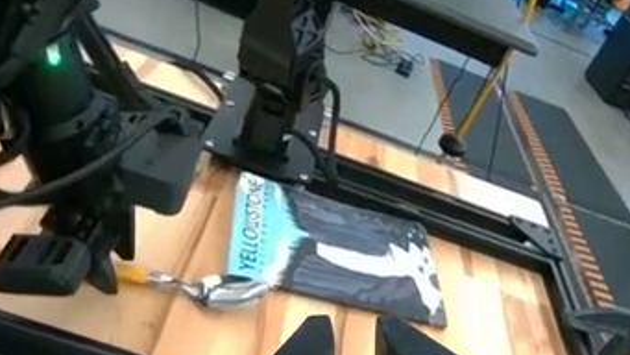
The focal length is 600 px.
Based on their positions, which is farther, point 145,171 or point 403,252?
point 403,252

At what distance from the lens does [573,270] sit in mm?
721

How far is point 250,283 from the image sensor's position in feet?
1.676

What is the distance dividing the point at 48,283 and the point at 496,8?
1024 mm

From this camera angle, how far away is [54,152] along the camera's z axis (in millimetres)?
363

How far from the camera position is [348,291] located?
21.88 inches

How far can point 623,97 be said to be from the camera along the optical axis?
4.686 metres

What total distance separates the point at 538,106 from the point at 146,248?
13.005ft

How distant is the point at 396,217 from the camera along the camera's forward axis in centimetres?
69.4

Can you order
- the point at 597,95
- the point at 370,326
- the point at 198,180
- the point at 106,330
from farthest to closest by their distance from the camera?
the point at 597,95 → the point at 198,180 → the point at 370,326 → the point at 106,330

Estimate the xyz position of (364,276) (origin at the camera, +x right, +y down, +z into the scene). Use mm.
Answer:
(48, 97, 582)

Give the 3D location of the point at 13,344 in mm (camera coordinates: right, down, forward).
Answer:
(-199, 110, 381)

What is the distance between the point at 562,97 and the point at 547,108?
398 mm

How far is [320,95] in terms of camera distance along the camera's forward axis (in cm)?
65.6

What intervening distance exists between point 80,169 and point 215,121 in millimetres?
330

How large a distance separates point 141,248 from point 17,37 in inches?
9.88

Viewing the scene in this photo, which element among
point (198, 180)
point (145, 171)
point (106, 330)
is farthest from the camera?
point (198, 180)

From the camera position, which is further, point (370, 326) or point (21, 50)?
point (370, 326)

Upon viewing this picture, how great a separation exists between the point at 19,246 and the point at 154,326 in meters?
0.128

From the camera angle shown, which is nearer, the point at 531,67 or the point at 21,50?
the point at 21,50

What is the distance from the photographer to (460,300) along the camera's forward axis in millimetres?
618

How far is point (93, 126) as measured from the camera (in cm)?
37.6

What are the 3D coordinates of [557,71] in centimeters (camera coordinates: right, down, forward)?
(196.4, -85.4, 499.5)
